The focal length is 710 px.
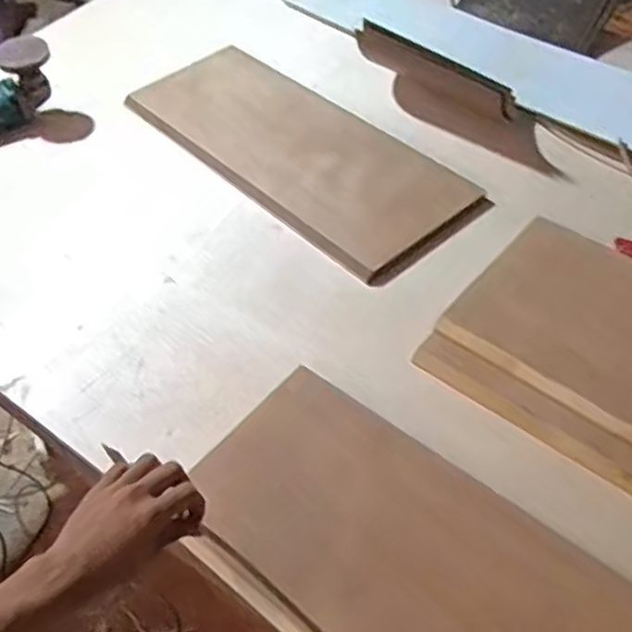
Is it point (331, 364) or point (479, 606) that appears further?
point (331, 364)

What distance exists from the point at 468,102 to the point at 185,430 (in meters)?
0.74

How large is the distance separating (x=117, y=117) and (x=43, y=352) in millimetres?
542

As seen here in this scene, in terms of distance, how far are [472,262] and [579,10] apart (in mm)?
685

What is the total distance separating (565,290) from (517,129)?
40.0 centimetres

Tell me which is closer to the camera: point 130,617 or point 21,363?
point 21,363

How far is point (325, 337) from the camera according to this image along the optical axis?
895 mm

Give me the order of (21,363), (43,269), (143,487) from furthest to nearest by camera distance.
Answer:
1. (43,269)
2. (21,363)
3. (143,487)

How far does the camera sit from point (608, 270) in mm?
938

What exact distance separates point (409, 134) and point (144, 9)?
0.60 m

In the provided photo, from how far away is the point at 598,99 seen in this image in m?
1.16

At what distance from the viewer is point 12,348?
0.85 meters

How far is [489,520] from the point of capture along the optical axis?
69.6cm

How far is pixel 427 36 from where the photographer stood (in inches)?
55.87

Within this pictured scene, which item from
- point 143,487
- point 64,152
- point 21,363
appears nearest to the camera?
point 143,487

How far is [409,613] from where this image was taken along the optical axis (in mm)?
668

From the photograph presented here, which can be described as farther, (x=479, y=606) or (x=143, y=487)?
(x=479, y=606)

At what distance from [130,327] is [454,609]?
19.62 inches

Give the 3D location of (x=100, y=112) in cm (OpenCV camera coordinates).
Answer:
(-37.8, -35.7, 121.7)

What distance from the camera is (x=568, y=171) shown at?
3.805 ft

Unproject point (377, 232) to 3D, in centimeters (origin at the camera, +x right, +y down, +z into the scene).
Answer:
(9.0, -12.3, 106.6)

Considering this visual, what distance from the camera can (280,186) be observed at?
1077 millimetres

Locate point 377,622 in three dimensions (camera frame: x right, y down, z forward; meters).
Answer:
(0.057, 0.287, 0.661)
